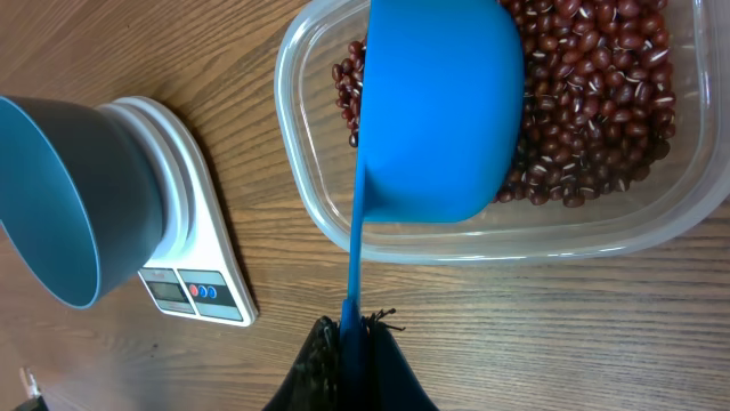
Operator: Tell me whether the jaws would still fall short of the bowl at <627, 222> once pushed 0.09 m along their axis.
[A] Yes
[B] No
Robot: [B]
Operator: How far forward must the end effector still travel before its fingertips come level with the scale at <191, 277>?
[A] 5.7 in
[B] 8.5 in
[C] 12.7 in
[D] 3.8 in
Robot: [B]
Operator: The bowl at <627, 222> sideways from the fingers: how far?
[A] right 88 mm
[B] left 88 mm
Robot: [A]
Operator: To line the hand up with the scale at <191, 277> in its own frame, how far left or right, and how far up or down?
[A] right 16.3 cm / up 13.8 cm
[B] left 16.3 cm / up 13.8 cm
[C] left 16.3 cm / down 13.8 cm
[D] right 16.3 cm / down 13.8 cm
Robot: [C]
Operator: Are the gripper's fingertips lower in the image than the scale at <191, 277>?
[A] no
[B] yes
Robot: [B]
